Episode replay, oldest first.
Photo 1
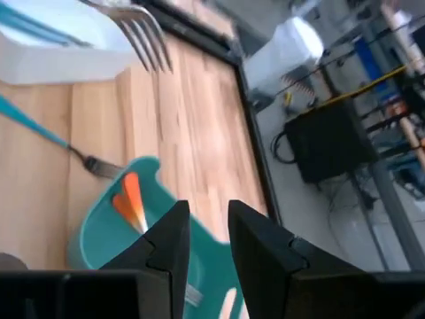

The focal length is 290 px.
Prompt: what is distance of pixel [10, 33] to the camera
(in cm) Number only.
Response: 33.6

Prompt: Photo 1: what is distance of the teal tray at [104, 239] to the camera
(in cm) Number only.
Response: 32.0

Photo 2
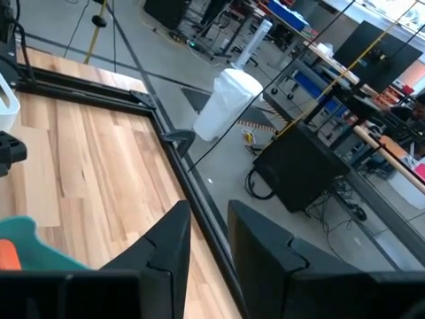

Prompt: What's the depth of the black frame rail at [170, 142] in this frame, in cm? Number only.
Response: 67.0

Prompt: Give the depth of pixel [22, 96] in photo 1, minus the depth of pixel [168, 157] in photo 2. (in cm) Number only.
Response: -33.2

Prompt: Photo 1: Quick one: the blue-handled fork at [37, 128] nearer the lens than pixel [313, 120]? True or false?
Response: true

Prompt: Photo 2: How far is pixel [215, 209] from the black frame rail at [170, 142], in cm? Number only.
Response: 138.1

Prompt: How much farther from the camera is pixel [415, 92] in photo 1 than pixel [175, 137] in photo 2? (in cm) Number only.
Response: 205.2

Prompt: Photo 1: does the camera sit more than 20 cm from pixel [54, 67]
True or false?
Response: true

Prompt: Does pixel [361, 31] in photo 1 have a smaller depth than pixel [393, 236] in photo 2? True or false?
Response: false

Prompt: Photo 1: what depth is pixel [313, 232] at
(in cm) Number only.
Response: 238.8

